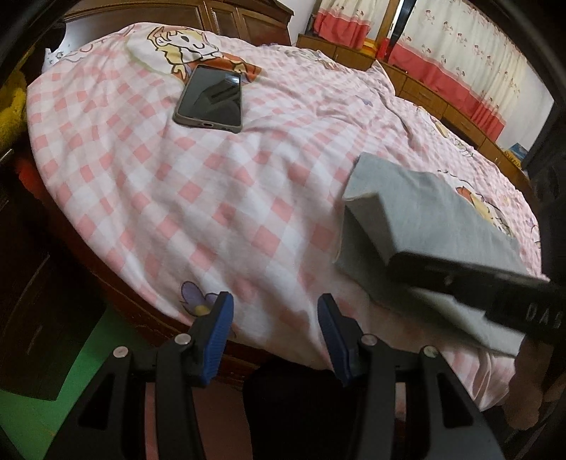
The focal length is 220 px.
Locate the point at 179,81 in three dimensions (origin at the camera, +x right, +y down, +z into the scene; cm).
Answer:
(-12.1, -20.4, 20.1)

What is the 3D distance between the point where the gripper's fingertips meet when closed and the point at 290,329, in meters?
0.028

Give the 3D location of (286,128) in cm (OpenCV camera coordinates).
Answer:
(1.3, -11.5, 19.9)

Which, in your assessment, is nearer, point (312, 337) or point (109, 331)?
point (312, 337)

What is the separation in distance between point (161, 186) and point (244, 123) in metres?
0.124

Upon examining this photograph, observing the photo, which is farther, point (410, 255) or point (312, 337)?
point (312, 337)

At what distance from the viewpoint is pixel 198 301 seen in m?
0.148

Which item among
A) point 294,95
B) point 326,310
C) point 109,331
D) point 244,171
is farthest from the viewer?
point 109,331

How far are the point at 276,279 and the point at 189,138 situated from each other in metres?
0.154

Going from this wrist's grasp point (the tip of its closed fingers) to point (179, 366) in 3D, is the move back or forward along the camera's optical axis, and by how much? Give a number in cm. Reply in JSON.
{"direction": "back", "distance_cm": 7.0}

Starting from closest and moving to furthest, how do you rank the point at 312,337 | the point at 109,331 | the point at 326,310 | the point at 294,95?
the point at 326,310 → the point at 312,337 → the point at 294,95 → the point at 109,331

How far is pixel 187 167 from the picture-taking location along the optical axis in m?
0.168

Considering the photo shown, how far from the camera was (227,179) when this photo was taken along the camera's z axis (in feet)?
0.534

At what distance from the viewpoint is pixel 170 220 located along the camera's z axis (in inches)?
6.10

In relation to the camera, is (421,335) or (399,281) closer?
(399,281)

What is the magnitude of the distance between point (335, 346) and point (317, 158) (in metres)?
0.153

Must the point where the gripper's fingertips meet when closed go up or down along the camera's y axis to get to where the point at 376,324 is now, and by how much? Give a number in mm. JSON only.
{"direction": "down", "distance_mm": 26}

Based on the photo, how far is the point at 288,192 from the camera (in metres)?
0.166

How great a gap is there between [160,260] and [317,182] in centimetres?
13.8

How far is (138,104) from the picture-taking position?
17.2cm

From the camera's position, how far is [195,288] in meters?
0.147

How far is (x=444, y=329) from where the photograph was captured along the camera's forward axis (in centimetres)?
13.8

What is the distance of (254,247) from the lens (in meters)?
0.143

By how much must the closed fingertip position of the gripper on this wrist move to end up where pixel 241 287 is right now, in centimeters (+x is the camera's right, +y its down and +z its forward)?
(-2.1, -0.5, 1.1)

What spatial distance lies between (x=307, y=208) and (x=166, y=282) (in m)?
0.123

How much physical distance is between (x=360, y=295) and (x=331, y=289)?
22mm

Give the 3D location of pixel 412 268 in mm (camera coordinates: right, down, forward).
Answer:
(79, 15, 105)
